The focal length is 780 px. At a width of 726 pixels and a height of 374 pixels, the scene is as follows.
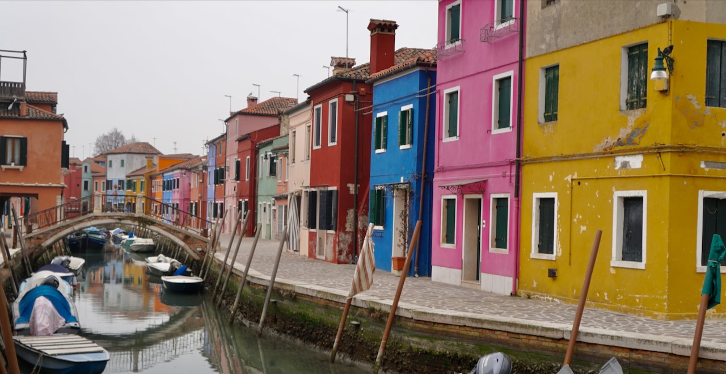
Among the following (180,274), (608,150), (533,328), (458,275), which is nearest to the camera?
(533,328)

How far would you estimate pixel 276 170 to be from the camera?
135 feet

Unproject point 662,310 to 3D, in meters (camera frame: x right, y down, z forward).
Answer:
(4.70, 1.93, 12.23)

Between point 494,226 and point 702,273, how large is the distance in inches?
206

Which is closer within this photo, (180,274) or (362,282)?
(362,282)

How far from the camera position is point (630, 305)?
42.1 ft

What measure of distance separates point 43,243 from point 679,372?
28359 millimetres

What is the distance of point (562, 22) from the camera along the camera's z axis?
14.8m

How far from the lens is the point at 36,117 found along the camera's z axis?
34.8m

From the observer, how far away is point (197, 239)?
1284 inches

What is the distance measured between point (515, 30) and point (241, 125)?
110 ft

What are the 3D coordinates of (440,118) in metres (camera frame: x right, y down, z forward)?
(1.93, -1.71, 19.44)

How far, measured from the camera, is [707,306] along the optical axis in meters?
9.17

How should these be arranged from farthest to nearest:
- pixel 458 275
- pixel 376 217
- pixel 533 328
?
1. pixel 376 217
2. pixel 458 275
3. pixel 533 328

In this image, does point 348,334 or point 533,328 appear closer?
point 533,328

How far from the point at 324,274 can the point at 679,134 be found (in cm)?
1120

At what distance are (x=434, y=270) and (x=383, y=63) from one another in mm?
8425

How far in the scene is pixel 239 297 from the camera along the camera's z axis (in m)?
20.7

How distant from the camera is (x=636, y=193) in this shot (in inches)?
508

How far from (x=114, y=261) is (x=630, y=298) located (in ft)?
125

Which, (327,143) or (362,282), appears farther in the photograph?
(327,143)

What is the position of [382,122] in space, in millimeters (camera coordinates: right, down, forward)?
(571, -1943, 23422)

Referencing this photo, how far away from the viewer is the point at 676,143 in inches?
486
